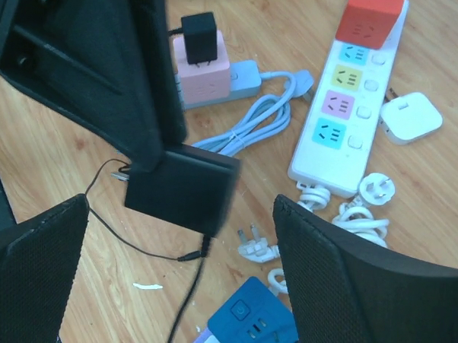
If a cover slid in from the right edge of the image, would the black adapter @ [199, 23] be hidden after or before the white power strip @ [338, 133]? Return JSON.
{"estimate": "after"}
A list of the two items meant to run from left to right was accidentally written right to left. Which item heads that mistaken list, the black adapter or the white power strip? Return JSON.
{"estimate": "the white power strip"}
